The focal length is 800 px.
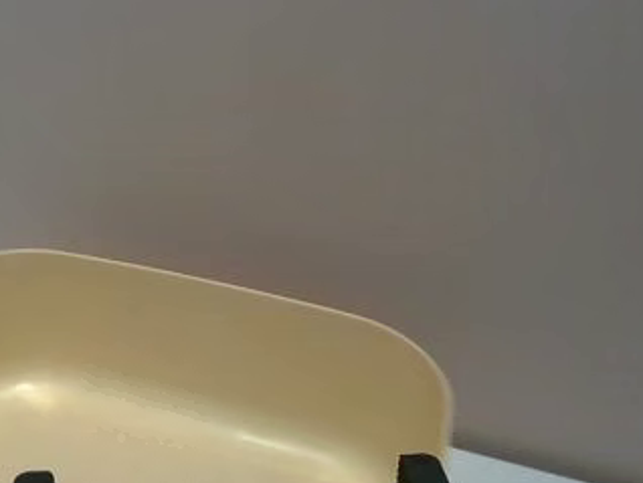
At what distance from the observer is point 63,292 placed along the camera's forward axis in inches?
15.64

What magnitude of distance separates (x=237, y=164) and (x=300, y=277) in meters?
0.066

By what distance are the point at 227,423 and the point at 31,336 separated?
115mm

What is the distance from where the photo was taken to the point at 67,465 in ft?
1.218

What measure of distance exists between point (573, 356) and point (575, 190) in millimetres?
86

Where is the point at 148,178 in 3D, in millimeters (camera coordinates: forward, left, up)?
(398, 88, 31)

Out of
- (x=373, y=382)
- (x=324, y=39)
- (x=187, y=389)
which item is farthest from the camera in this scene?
(x=187, y=389)

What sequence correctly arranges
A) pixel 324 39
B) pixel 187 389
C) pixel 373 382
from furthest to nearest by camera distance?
pixel 187 389, pixel 373 382, pixel 324 39

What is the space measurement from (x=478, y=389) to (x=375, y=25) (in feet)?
0.616

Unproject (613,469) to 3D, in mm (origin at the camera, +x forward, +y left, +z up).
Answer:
(418, -148, -118)

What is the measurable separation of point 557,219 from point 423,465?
21.6 centimetres

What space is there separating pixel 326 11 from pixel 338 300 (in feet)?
0.460

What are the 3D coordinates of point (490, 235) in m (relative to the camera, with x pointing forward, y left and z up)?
(0.375, -0.075, 0.002)

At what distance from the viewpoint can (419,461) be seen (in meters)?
0.175

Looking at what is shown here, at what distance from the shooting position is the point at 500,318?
15.46 inches

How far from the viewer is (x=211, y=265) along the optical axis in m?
0.415

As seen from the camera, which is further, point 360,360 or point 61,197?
point 61,197

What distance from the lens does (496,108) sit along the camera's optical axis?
0.349 metres

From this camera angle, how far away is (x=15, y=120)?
1.307ft

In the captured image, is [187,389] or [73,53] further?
[187,389]

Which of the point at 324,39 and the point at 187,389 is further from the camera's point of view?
the point at 187,389

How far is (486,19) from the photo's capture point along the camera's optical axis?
33.5cm

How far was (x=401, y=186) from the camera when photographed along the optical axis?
14.68 inches
